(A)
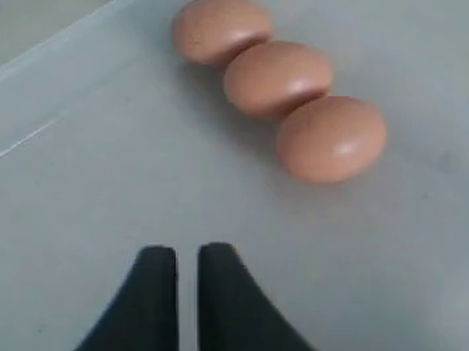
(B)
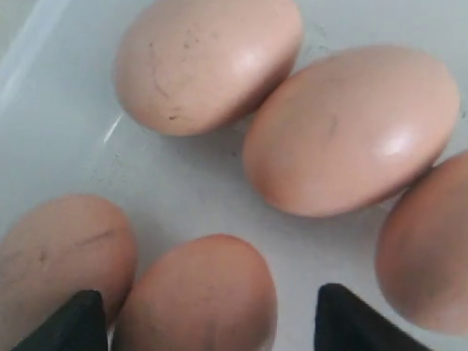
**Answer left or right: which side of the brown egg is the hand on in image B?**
left

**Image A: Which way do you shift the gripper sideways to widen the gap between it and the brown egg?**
left

